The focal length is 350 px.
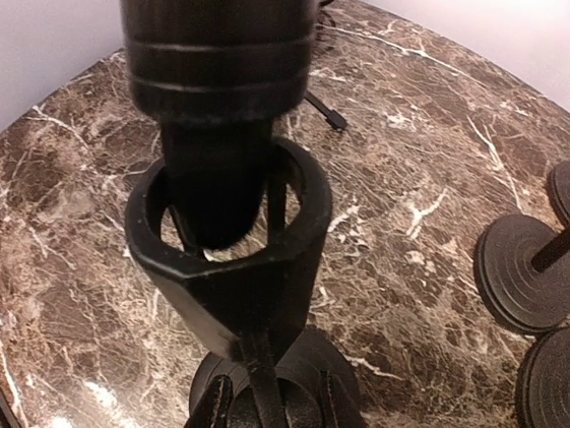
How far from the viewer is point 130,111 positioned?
1.198 feet

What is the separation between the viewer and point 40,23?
1.183 ft

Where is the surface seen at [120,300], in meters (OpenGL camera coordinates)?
(-0.130, -0.069, -0.249)

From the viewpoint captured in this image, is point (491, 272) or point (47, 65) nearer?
point (491, 272)

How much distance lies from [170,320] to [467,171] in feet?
1.006

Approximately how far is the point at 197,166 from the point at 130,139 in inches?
12.39

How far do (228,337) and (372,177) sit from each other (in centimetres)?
26.9

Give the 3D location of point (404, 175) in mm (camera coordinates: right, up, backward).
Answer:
(113, 36, -314)

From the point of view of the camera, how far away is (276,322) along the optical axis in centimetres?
6.8

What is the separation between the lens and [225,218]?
8.1 cm

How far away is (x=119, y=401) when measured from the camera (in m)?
0.208

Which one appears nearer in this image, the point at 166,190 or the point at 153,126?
the point at 166,190

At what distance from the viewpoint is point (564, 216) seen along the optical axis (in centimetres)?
28.0

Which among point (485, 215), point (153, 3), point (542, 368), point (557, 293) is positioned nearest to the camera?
point (153, 3)

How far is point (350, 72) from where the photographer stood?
0.397 metres

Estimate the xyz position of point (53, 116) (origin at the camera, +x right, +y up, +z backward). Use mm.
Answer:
(-299, 127, -369)

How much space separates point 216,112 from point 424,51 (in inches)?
18.87

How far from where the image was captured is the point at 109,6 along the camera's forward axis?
0.433 metres

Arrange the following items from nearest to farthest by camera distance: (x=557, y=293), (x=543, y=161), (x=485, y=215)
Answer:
(x=557, y=293) < (x=485, y=215) < (x=543, y=161)

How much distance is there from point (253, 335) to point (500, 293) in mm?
248

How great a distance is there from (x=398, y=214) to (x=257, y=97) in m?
0.256

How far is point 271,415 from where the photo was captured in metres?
0.066

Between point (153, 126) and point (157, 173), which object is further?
point (153, 126)
